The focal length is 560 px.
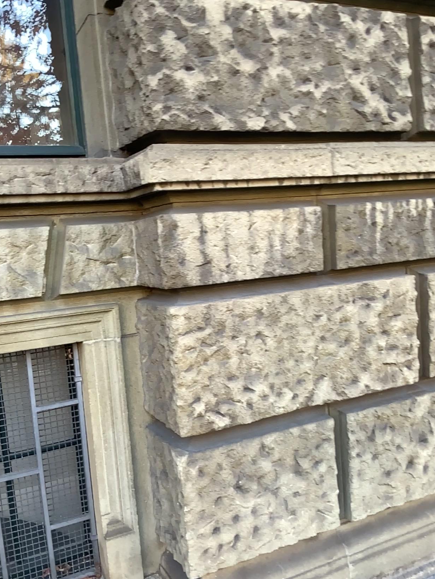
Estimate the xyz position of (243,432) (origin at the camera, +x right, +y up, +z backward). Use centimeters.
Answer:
(10, -53, -206)

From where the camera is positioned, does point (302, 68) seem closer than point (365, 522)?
Yes

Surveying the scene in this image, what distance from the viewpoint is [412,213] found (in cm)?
230

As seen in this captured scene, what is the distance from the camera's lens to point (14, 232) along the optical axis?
1.92 meters

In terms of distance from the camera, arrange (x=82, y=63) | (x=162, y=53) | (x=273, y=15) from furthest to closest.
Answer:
(x=82, y=63)
(x=273, y=15)
(x=162, y=53)

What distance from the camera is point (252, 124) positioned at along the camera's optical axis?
194 cm

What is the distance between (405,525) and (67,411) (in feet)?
4.95

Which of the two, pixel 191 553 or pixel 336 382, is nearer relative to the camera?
pixel 191 553

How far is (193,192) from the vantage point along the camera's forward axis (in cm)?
198

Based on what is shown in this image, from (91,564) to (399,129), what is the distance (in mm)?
2151

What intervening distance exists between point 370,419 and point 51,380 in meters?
1.29

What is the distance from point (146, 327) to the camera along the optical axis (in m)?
2.05

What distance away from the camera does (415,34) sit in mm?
2238

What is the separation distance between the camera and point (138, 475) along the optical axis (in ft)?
7.37

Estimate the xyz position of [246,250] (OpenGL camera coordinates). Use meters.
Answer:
(0.10, 0.14, -1.96)

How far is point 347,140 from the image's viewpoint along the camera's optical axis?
2.11 metres

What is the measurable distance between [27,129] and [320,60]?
3.86 ft

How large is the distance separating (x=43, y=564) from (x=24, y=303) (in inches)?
42.1

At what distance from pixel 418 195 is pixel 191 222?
1.03m

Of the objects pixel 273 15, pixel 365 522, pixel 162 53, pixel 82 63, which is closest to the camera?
pixel 162 53

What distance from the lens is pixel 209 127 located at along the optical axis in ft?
6.14

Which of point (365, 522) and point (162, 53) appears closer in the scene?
point (162, 53)

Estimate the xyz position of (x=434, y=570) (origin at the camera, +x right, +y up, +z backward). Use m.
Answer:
(0.92, -1.19, -2.37)
